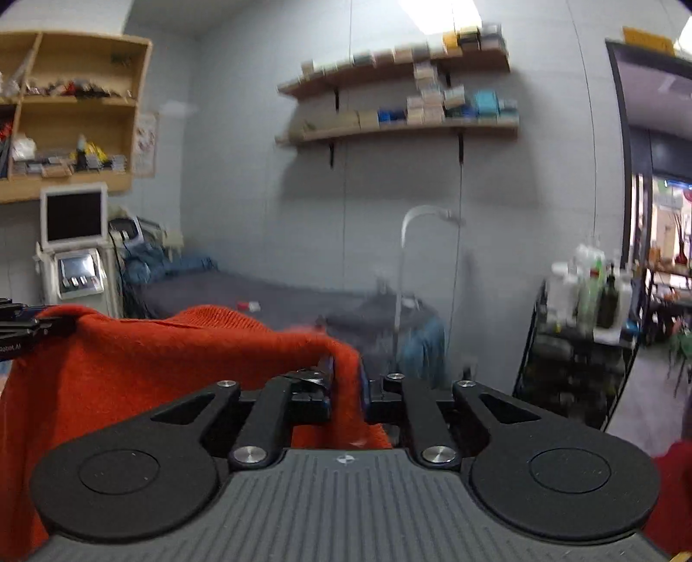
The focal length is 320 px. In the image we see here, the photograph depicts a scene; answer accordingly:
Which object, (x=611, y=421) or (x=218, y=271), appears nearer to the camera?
(x=611, y=421)

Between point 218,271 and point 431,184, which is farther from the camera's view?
point 218,271

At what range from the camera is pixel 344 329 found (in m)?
0.99

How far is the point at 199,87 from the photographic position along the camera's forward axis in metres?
2.16

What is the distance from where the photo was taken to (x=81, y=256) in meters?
1.05

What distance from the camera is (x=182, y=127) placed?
228.2cm

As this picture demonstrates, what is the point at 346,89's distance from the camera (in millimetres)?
1451

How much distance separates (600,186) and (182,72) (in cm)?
314.7

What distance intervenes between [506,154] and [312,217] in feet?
3.48

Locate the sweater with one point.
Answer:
(172, 359)

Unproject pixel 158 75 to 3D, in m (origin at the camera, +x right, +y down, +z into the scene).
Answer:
(-1.643, -1.846, 1.908)

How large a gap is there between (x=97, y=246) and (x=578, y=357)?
1.87 meters

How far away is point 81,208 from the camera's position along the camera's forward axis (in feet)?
3.41

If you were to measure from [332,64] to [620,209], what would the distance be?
1.45 metres

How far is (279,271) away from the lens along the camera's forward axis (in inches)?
76.60

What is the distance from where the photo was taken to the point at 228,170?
207.0 centimetres

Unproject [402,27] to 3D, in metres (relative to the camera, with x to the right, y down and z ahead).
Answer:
(0.256, -1.351, 1.222)

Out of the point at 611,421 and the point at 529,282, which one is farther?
the point at 529,282
